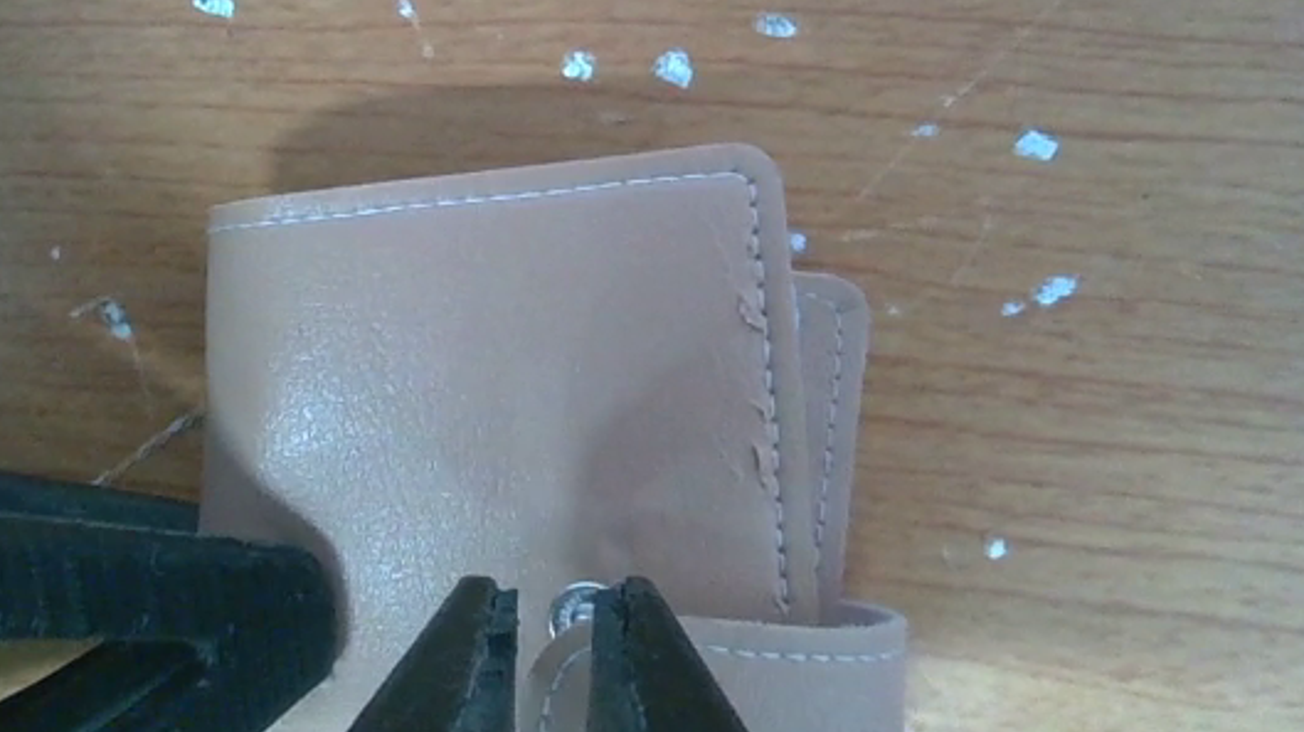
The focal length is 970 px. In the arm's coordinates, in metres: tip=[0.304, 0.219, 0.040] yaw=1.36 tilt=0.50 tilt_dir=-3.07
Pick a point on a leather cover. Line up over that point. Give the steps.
Leather cover: at (541, 378)
Spot straight below the gripper: (583, 577)
Gap right in the picture ≈ -0.004 m
Gap up in the picture ≈ 0.023 m
Picture right, in the arm's axes = (cos(yaw), sin(yaw)) = (cos(1.36), sin(1.36)) = (0.209, 0.978)
Picture up, in the arm's axes = (-sin(yaw), cos(yaw)) = (-0.978, 0.209)
Move = gap right × picture right + gap up × picture up = -0.004 × (0.209, 0.978) + 0.023 × (-0.978, 0.209) = (-0.023, 0.001) m
New position = tip + move = (0.304, 0.219) + (-0.023, 0.001) = (0.281, 0.220) m
Length of the move = √((-0.023)² + 0.001²) = 0.023 m
Lined up already (within 0.02 m)? 0.023 ≥ 0.02, so no
